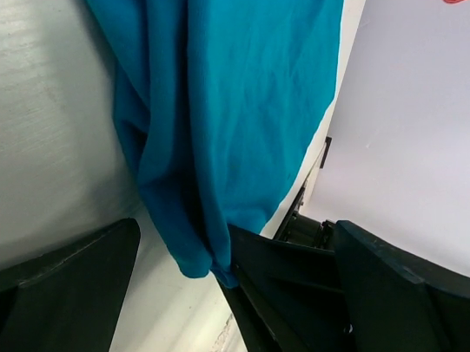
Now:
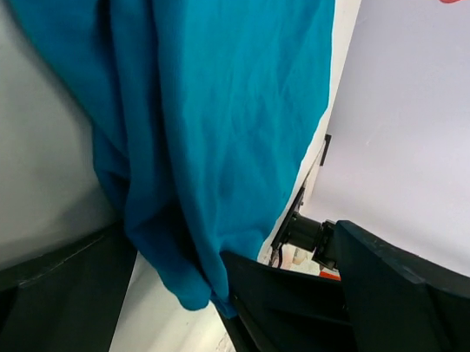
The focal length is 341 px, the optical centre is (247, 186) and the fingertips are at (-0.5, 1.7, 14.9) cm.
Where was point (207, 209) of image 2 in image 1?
[218, 169]
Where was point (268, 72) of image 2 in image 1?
[281, 50]
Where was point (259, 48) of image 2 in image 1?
[274, 19]
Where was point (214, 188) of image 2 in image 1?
[224, 153]
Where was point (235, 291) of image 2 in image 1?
[236, 261]
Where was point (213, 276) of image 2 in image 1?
[216, 242]
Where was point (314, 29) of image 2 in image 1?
[324, 14]
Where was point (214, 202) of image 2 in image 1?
[223, 168]
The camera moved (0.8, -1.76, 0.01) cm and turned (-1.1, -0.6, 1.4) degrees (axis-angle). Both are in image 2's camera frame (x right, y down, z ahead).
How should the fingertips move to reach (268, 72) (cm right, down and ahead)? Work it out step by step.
Same point in image 1: (281, 50)
Lens distortion: small
Without the rotation = (281, 50) rotated by (1.1, 0.6, -1.4) degrees = (281, 41)
Disparity in y = 41 - 72 = -31 px
Pixels from centre = 41 - 186 = -145 px
Depth = (focal length * move down - pixels from centre * move ahead) / disparity = (341 * (-1.76) - (-145) * 0.01) / (-31) = (-600.16 - (-1.45)) / (-31) = -598.71 / (-31) = 19.3 cm
Right of the camera = (x - centre x) * depth / focal length = (268 - 247) * 19.3 / 341 = 1.2 cm
Down from the camera = (y - centre y) * depth / focal length = (72 - 186) * 19.3 / 341 = -6.5 cm
From the fingertips = (right, down, depth) - fingertips = (1.2, -6.5, 19.3) - (-0.5, 1.7, 14.9) = (1.7, -8.2, 4.4) cm
Is that point where the fingertips would close? no
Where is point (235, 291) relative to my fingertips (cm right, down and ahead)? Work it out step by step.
Same point in image 1: (236, 261)
Lens distortion: small
Without the rotation = (236, 261) rotated by (1.1, 0.6, -1.4) degrees = (241, 254)
Disparity in y = 254 - 291 = -37 px
Pixels from centre = 254 - 186 = 68 px
Depth = (focal length * move down - pixels from centre * move ahead) / disparity = (341 * (-1.76) - 68 * 0.01) / (-37) = (-600.16 - 0.68) / (-37) = -600.84 / (-37) = 16.2 cm
Right of the camera = (x - centre x) * depth / focal length = (235 - 247) * 16.2 / 341 = -0.6 cm
Down from the camera = (y - centre y) * depth / focal length = (291 - 186) * 16.2 / 341 = 5.0 cm
From the fingertips = (right, down, depth) - fingertips = (-0.6, 5.0, 16.2) - (-0.5, 1.7, 14.9) = (-0.1, 3.3, 1.3) cm
Is that point where the fingertips would close? no
